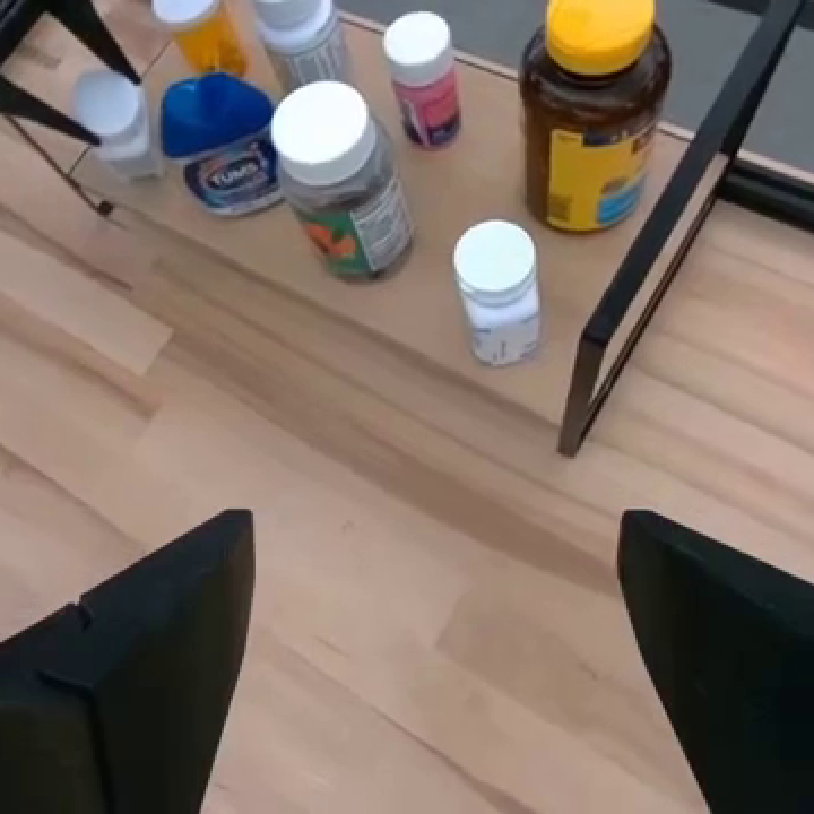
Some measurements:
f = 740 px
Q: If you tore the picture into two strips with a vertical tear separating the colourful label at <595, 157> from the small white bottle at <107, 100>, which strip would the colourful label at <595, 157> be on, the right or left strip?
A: right
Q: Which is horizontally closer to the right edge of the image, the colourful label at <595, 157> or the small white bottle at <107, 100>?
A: the colourful label
